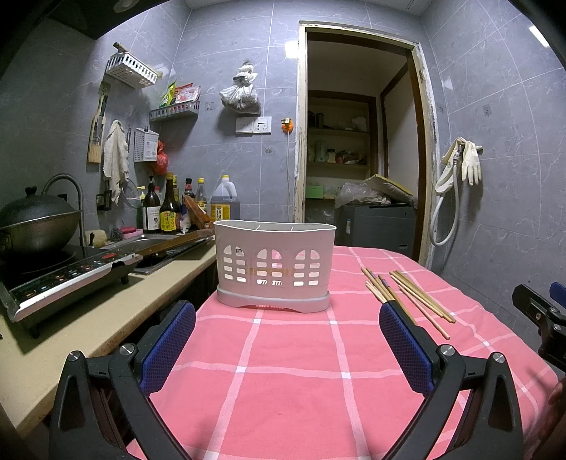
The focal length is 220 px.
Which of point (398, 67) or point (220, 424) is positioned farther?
point (398, 67)

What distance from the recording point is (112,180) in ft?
2.160

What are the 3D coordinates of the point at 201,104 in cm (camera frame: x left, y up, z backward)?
(42.5, 66.4, -96.1)

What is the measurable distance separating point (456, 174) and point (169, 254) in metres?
1.202

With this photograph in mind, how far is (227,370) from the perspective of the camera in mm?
184

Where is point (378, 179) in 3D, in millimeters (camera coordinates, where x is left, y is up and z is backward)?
(-646, 347, -1367)

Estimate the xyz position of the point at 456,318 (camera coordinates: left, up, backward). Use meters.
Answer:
(-0.283, -0.140, -0.253)

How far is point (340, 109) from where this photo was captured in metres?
2.122

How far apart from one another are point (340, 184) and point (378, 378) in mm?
2255

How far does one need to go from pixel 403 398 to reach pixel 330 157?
7.568 ft

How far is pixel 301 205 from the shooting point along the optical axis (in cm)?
102.7

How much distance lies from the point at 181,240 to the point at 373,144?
2.182 m

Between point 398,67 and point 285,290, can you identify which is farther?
point 398,67

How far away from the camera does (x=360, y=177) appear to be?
87.98 inches

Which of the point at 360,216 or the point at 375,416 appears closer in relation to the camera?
the point at 375,416

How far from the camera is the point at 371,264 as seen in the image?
0.528 m

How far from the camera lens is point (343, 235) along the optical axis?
5.158ft

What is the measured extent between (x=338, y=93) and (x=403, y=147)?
39.00 inches

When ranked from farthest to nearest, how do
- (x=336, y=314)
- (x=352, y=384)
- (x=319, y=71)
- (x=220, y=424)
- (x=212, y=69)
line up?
(x=319, y=71) → (x=212, y=69) → (x=336, y=314) → (x=352, y=384) → (x=220, y=424)

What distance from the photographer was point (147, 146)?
824 mm

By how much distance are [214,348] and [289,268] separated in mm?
152

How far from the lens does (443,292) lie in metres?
0.357

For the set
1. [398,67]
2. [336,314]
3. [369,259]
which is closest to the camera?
[336,314]
